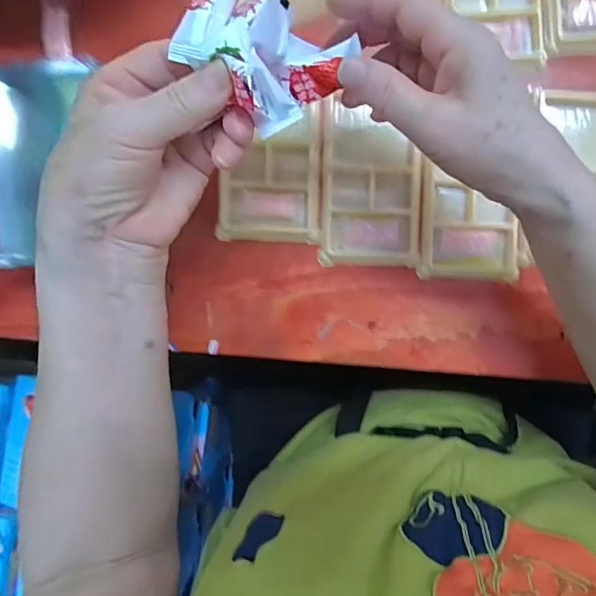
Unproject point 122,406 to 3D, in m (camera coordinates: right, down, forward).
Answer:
(-0.098, 0.062, 0.286)

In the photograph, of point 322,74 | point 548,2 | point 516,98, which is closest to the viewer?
point 516,98

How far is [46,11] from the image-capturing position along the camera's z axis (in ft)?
1.246

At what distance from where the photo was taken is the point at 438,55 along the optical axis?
212mm

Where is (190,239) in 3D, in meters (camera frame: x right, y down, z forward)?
(-0.081, -0.047, 0.379)

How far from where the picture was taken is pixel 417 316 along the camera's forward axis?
0.359 metres

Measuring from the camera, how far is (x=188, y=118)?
0.231 meters

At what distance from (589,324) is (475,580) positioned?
15.3 centimetres

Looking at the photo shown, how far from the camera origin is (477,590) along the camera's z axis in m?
0.210

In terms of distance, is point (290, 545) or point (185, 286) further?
point (185, 286)

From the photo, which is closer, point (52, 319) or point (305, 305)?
point (52, 319)

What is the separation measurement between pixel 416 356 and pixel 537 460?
127 millimetres

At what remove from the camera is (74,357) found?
272 millimetres

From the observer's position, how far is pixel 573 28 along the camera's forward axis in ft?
1.059

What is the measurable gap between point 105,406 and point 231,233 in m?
0.155

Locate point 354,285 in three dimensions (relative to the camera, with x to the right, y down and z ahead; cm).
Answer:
(4.8, -1.1, 36.5)

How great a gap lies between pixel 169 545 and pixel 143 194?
0.739ft

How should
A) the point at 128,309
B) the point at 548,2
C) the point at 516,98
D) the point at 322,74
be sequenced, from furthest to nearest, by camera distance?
the point at 548,2 → the point at 128,309 → the point at 322,74 → the point at 516,98

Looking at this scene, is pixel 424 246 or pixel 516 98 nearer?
pixel 516 98

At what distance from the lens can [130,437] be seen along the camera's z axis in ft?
0.955

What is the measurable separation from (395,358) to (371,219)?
115mm

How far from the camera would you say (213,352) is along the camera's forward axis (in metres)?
0.386

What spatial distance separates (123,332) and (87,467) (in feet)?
0.256
